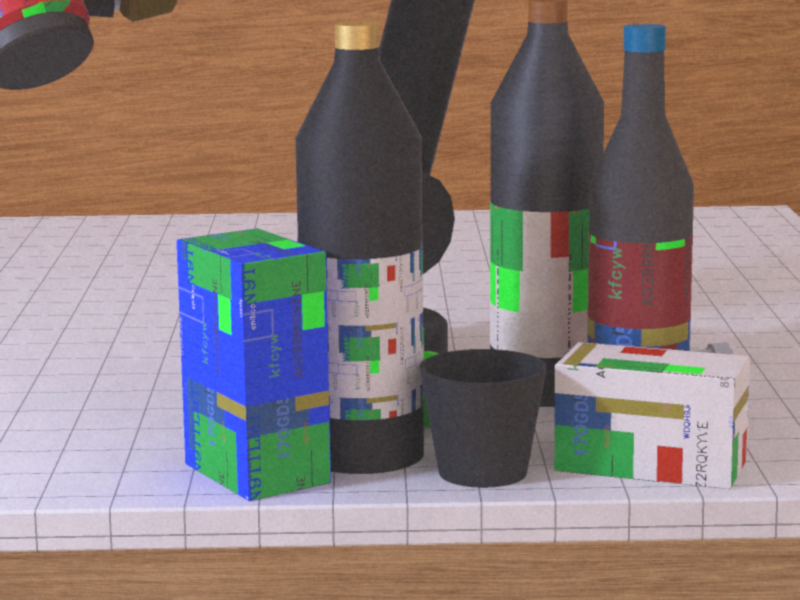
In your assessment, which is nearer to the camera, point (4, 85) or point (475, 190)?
point (4, 85)

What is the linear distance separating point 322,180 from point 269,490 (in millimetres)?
214

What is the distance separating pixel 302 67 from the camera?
418.9 centimetres

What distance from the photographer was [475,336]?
172.3cm

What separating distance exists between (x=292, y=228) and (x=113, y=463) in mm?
811

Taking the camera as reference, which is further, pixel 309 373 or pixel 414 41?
pixel 414 41

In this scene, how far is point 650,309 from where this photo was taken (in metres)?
1.404

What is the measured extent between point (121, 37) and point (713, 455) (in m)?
2.852

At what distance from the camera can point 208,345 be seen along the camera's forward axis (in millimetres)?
1333

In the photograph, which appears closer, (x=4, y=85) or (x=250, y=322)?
(x=250, y=322)

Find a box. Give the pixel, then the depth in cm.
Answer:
[652, 414], 133.4 cm

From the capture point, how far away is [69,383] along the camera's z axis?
5.230ft

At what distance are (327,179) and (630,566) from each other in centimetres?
242.7

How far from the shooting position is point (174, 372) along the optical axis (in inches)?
63.87

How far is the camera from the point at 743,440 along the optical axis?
1365 mm

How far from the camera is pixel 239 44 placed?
411.2cm

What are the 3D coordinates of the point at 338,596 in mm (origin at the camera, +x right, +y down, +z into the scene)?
(-111, 535, 3506)

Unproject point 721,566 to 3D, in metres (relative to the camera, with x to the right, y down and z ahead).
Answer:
(0.600, 0.497, 3.624)
